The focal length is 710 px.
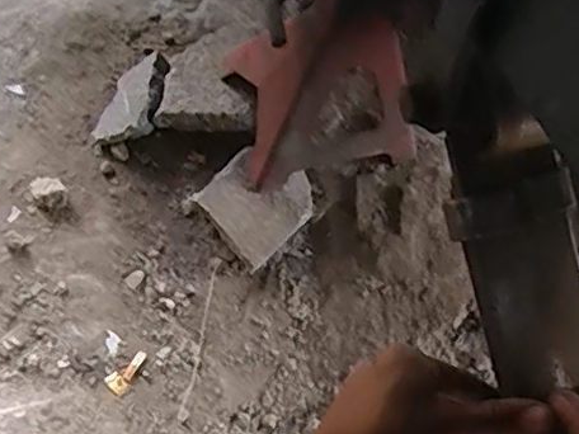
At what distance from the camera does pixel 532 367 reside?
425 millimetres

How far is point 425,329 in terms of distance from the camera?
68.6 cm

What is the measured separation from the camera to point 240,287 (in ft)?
2.37

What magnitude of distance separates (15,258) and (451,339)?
0.45 m

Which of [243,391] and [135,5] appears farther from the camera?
[135,5]

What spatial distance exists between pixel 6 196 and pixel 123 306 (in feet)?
0.59

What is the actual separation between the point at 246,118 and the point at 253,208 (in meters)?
0.10

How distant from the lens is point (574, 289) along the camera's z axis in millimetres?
428

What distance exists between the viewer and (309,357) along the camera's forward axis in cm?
68.9

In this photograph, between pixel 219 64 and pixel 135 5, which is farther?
pixel 135 5

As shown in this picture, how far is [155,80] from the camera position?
78.0 cm

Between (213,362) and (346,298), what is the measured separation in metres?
0.14

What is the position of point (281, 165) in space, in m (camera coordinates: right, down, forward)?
(-0.008, -0.050, 0.702)

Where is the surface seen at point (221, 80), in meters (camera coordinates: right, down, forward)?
(-0.072, -0.144, 0.762)

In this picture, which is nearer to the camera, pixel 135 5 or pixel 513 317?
pixel 513 317

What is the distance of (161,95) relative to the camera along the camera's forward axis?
0.77 metres

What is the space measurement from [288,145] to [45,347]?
12.21 inches

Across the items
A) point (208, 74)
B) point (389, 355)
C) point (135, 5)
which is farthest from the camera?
point (135, 5)

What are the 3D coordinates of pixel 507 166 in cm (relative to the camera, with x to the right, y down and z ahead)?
(12.4, -2.8, 41.2)

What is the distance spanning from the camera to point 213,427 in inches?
26.20

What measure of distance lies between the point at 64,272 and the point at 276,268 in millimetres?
218

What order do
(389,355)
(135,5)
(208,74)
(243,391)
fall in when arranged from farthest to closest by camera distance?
(135,5), (208,74), (243,391), (389,355)

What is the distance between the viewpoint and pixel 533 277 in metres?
0.43
